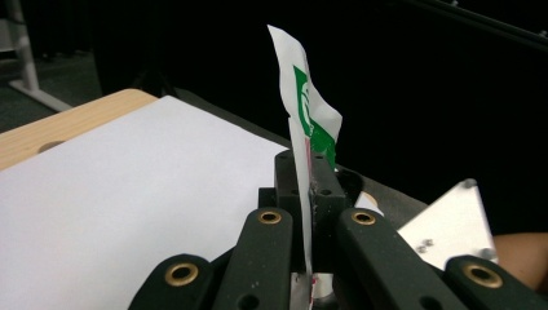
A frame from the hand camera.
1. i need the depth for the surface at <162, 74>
63.2 inches.
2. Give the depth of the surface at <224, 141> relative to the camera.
21.4 inches or so.
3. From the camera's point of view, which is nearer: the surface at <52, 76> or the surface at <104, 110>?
The closer one is the surface at <104, 110>.
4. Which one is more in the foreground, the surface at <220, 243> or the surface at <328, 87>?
That's the surface at <220, 243>.
